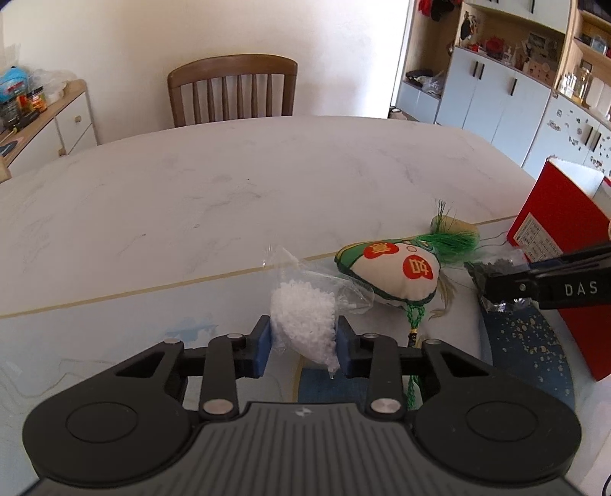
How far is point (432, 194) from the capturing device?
12.30 inches

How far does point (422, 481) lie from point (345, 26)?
4.097 ft

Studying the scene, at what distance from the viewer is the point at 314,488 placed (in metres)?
0.037

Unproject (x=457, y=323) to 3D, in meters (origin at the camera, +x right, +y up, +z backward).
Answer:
(0.118, -0.053, -0.192)

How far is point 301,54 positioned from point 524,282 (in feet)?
3.608

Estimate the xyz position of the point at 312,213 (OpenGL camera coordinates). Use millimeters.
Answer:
(9, 38, -264)

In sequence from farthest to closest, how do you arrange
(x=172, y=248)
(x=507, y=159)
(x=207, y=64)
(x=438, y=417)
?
(x=207, y=64), (x=507, y=159), (x=172, y=248), (x=438, y=417)

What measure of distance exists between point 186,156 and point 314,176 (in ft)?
0.534

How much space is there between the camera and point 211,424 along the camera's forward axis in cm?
5.2

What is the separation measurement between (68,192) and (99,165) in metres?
0.061

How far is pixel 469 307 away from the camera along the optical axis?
20.2 centimetres

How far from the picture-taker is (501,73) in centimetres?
142.4

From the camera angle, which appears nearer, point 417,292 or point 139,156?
point 417,292

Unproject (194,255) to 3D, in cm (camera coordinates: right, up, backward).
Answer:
(-8.7, 0.0, -21.8)

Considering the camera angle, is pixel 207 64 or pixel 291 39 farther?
pixel 291 39

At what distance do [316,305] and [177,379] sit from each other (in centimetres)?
8.1

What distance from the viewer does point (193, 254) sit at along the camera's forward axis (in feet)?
0.714

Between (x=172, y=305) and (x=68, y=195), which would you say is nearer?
(x=172, y=305)

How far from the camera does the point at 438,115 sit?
221.5 cm

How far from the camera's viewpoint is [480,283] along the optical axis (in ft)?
0.621

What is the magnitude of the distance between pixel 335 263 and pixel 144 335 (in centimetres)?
15.2

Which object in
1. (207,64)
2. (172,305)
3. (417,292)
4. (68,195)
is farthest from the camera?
(207,64)

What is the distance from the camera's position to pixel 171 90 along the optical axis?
741mm
